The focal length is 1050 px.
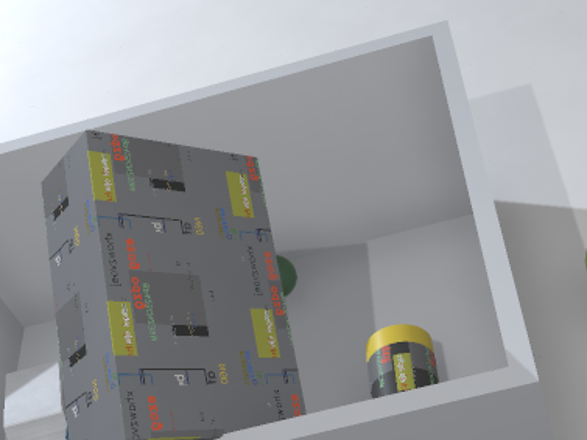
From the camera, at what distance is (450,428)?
1.621 ft

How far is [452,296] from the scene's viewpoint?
0.74 m

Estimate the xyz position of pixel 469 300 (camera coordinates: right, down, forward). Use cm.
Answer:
(12.5, 5.7, 73.6)

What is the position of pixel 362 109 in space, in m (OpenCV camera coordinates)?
(0.047, -0.076, 0.723)

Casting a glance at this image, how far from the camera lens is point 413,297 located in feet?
2.48

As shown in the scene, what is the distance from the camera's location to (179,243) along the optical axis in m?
0.55

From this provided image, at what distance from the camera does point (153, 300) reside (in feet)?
1.71

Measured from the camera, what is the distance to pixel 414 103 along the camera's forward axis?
72.1cm

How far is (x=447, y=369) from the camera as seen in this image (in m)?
0.70

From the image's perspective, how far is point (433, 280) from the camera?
0.76 m

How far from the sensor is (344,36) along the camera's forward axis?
1.02 m

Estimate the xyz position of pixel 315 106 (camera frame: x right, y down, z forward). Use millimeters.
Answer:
(15, -77, 720)
